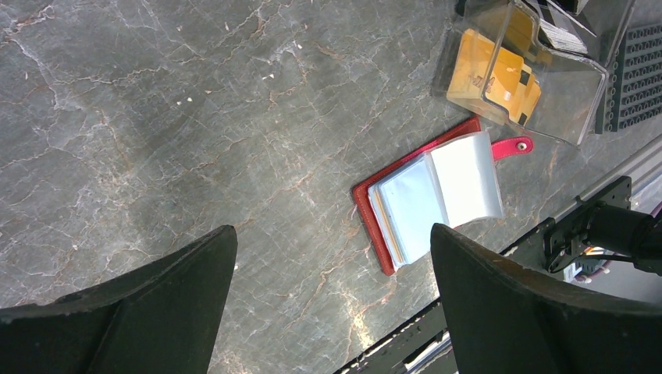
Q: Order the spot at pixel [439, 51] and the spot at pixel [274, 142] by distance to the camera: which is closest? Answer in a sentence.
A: The spot at pixel [274, 142] is in front.
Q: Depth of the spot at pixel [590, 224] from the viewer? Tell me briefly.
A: 47 centimetres from the camera.
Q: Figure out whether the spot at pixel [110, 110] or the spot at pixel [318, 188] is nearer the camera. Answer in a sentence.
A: The spot at pixel [110, 110] sits closer.
